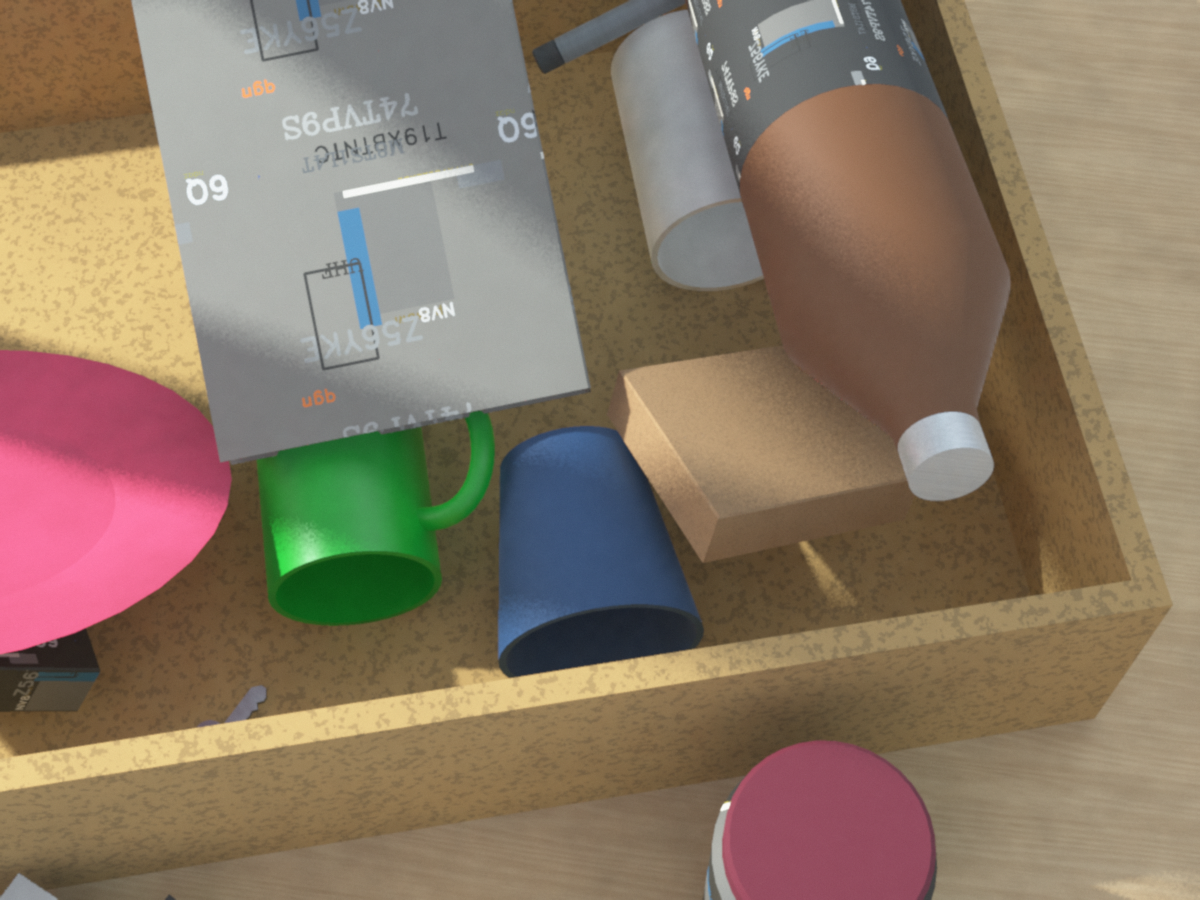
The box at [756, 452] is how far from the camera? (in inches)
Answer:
28.0 inches.
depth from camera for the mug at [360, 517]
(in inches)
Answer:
28.2 inches.
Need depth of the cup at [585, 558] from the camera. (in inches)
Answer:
27.4 inches.
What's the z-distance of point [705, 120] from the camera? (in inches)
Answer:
31.8 inches.
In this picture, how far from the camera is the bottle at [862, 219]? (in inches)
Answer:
25.3 inches.
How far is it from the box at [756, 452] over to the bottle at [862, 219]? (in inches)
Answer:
4.4 inches.
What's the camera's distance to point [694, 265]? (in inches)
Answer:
33.5 inches.
